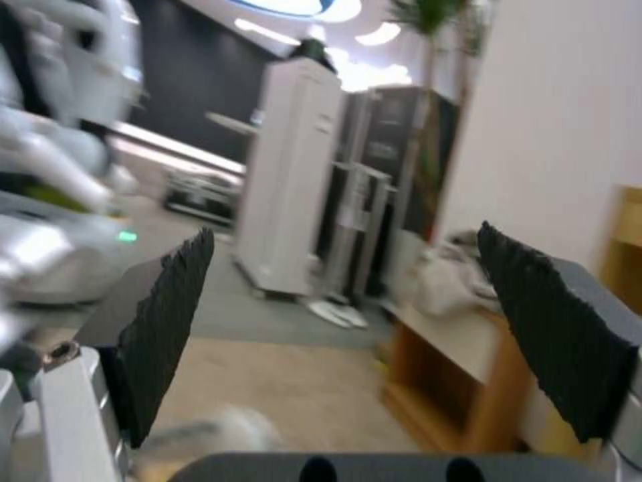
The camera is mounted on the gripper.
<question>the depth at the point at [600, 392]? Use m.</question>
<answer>approx. 0.074 m</answer>
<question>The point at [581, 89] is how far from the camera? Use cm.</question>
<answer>approx. 135.2 cm</answer>
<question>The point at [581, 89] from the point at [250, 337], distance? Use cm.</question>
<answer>approx. 163.0 cm</answer>
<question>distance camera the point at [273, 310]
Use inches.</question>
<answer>approx. 72.2 in</answer>
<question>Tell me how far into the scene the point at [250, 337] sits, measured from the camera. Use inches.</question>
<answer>approx. 57.8 in</answer>
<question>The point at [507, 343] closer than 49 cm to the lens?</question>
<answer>no</answer>
